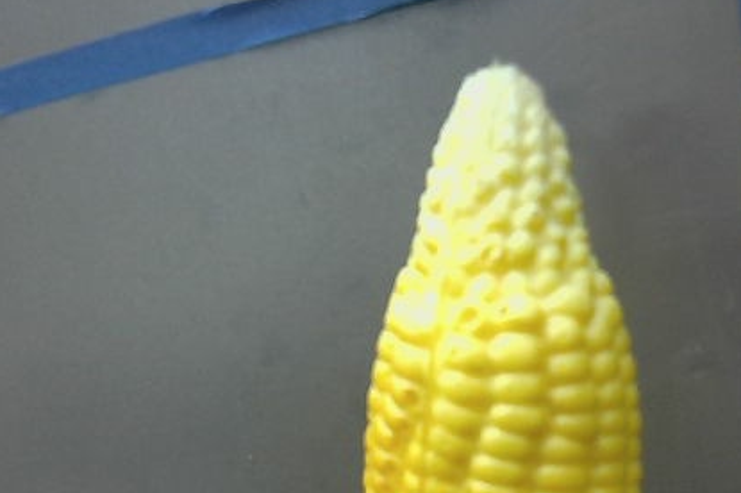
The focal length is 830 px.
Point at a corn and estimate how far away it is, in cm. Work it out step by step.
Position in the image: (504, 434)
Opposite edges: (368, 422), (640, 422)
Apparent size = 640 - 368 = 272 px
Actual size ≈ 4.0 cm
Distance = focal length × actual size / apparent size = 830 × 4.0 / 272 = 12.2 cm
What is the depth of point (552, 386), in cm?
11.2
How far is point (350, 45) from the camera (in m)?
0.17
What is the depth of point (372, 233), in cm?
17.9
